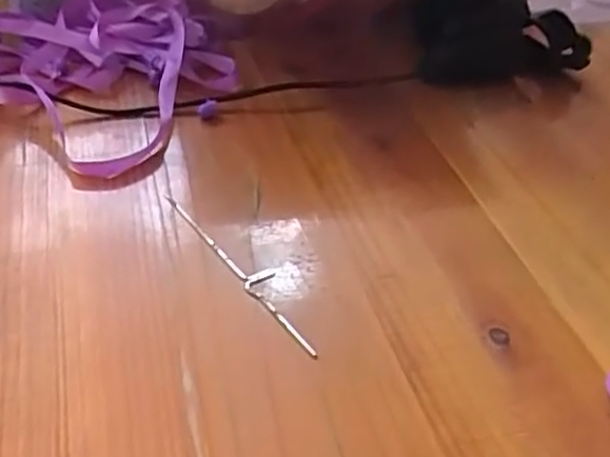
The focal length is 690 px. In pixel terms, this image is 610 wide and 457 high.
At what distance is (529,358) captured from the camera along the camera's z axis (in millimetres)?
279

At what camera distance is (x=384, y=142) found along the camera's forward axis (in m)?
0.394

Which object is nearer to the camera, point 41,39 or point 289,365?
point 289,365

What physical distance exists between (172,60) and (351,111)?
114mm

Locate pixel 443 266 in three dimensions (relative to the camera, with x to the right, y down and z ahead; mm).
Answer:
(64, 18, 316)

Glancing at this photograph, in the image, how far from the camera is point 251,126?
40.8 centimetres

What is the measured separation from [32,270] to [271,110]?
0.179m

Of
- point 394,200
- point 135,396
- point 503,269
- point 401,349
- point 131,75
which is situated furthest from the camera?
point 131,75

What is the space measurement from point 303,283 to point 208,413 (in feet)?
0.251

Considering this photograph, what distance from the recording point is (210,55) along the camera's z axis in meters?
0.445

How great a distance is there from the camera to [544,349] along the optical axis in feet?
0.930

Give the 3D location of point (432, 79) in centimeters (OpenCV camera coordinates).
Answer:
(8.5, -10.0, 46.0)

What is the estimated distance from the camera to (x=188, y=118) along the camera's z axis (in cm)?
40.3

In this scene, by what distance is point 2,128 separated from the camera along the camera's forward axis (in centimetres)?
38.4

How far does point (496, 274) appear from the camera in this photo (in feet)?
1.025

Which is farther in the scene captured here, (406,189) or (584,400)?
(406,189)

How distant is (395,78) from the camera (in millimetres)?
445

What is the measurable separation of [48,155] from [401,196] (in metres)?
0.193

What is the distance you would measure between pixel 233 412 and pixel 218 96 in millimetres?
225

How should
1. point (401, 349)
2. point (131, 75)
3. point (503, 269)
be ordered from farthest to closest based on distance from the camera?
point (131, 75)
point (503, 269)
point (401, 349)

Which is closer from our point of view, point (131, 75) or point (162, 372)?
point (162, 372)

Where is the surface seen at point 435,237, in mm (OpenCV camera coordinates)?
(63, 4, 334)

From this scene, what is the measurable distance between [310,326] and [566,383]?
0.103 metres
